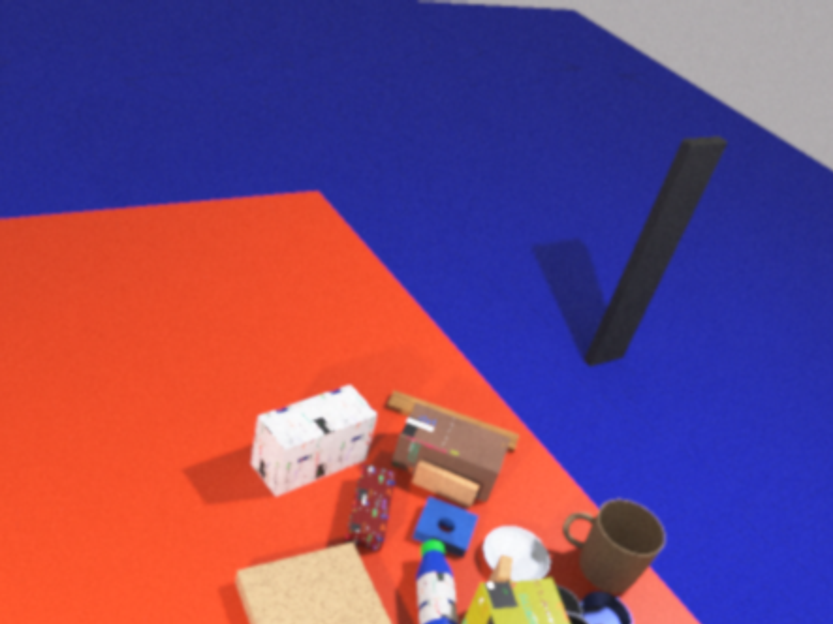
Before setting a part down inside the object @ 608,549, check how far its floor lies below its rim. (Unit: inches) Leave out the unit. 3.1
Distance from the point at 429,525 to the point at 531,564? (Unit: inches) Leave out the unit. 5.7
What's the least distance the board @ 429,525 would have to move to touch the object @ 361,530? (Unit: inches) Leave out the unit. 1.5
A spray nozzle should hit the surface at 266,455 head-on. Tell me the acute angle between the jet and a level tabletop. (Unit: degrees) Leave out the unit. 0
